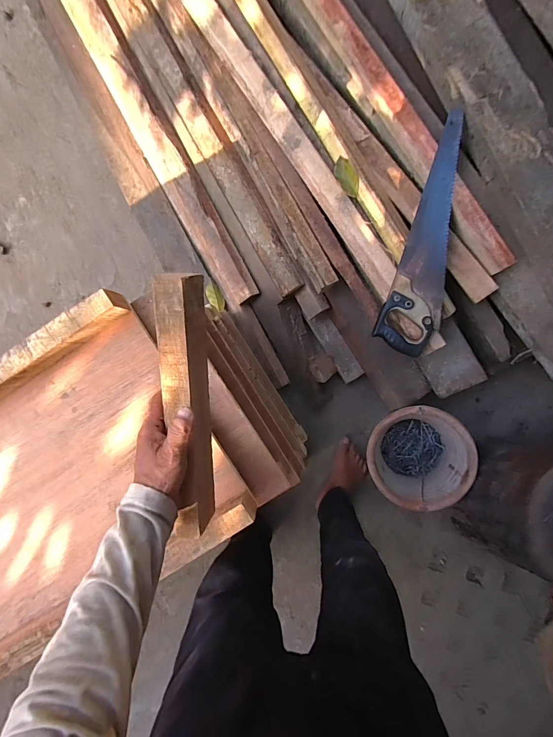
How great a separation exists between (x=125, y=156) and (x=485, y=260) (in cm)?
98.0

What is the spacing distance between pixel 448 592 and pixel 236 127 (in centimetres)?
137.5

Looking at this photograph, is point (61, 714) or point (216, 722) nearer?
point (61, 714)

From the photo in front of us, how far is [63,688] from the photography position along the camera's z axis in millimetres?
297

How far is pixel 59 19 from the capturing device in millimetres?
1034

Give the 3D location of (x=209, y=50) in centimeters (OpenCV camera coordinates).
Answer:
(-15.6, -74.3, 85.3)

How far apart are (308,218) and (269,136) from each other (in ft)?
0.694

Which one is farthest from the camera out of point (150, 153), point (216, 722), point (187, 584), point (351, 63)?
point (187, 584)

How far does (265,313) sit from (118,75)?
29.45 inches

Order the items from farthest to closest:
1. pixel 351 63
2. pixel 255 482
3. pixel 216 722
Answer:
1. pixel 351 63
2. pixel 255 482
3. pixel 216 722

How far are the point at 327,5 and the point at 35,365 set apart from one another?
920mm

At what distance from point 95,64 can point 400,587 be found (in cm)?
173.6

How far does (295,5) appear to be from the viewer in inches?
33.25

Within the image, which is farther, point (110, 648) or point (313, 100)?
point (313, 100)

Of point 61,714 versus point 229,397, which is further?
point 229,397

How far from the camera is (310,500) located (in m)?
1.094

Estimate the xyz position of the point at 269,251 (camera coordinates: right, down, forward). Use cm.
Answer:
(-1.7, -29.8, 92.5)

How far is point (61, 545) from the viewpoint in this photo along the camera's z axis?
2.014 feet

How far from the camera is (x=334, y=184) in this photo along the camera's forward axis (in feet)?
2.660

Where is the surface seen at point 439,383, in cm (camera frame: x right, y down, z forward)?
(40.5, 3.6, 91.0)

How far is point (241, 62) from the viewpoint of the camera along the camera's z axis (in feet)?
2.712

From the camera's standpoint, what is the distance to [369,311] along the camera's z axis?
834mm

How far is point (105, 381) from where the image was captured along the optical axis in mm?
595
